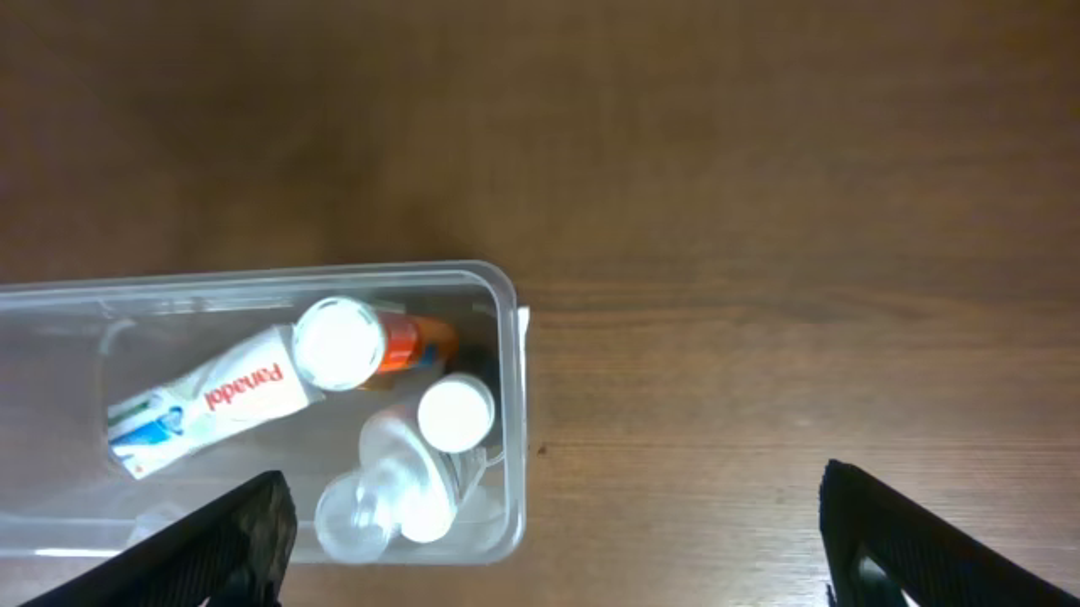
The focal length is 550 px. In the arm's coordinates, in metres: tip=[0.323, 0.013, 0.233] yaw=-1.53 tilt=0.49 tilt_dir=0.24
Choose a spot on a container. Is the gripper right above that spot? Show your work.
Container: pixel (103, 338)
Where the gripper would land: (578, 381)
Gap right in the picture ≈ -0.328 m
Gap up in the picture ≈ 0.023 m
Picture right, in the arm's axes = (cos(yaw), sin(yaw)) = (cos(-1.53), sin(-1.53)) = (0.041, -0.999)
Picture up, in the arm's axes = (-sin(yaw), cos(yaw)) = (0.999, 0.041)
Move = gap right · picture right + gap up · picture up = -0.328 · (0.041, -0.999) + 0.023 · (0.999, 0.041) = (0.010, 0.329) m
Target = tip + move = (0.323, 0.013) + (0.010, 0.329) = (0.333, 0.342) m
Distance to move = √(0.010² + 0.329²) = 0.329 m
Lined up (within 0.02 m)? 0.329 ≥ 0.02, so no
